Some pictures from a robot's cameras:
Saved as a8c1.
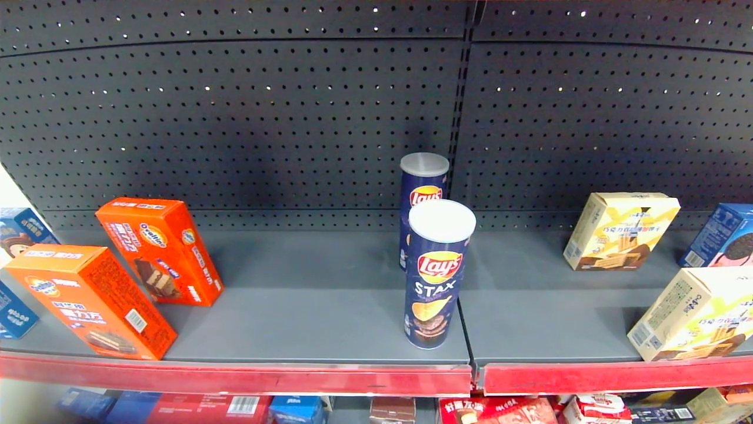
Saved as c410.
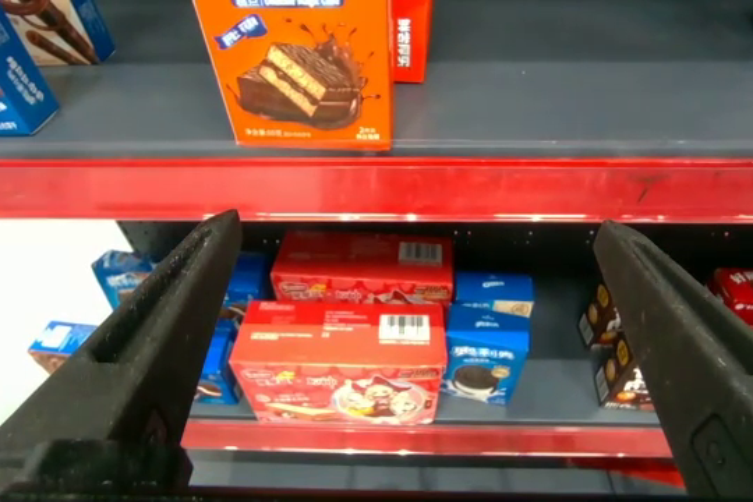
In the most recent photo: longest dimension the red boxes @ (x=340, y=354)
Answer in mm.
236
